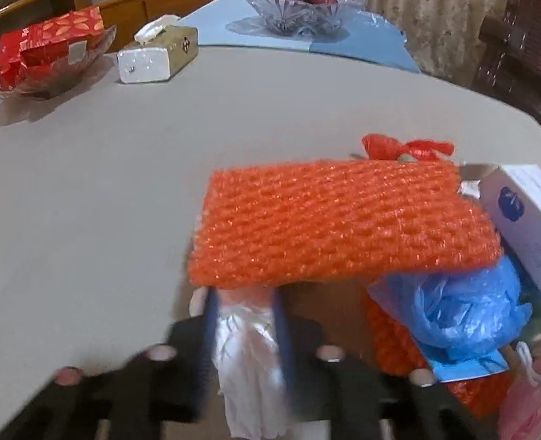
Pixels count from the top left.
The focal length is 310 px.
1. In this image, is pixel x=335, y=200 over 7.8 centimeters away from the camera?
Yes.
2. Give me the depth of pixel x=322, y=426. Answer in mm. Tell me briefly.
In this image, the depth of pixel x=322, y=426 is roughly 136 millimeters.
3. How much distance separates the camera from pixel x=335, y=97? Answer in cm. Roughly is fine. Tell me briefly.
In this image, the depth of pixel x=335, y=97 is roughly 37 centimeters.
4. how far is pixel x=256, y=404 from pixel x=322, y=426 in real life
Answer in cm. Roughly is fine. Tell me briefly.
The 3D distance between pixel x=322, y=426 and pixel x=256, y=404 comes to 4 centimeters.
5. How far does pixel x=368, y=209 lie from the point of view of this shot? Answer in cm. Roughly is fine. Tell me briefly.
Pixel x=368, y=209 has a depth from the camera of 12 centimeters.
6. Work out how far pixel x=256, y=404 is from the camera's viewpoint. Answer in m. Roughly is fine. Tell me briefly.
The estimated depth of pixel x=256, y=404 from the camera is 0.13 meters.
